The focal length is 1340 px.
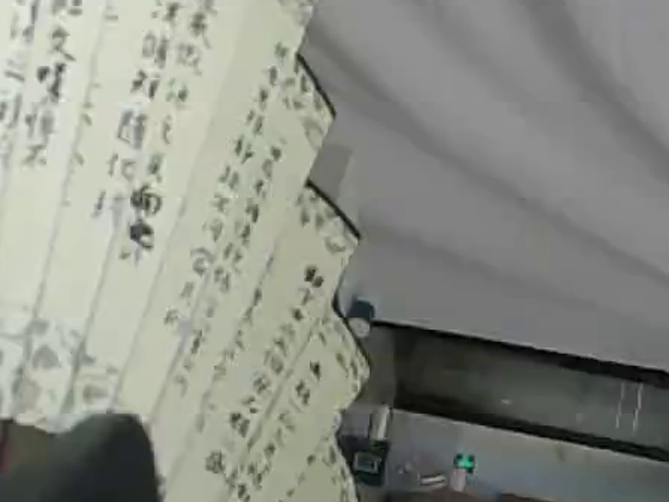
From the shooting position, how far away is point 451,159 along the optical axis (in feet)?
6.61

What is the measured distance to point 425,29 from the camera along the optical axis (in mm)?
1708

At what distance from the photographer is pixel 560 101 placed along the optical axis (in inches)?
72.44

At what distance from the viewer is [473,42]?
1.73 m

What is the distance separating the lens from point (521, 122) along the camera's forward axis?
1.90 m

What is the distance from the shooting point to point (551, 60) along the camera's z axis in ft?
5.73

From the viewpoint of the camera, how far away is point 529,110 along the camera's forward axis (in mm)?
1865

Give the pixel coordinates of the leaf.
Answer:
(41, 92)
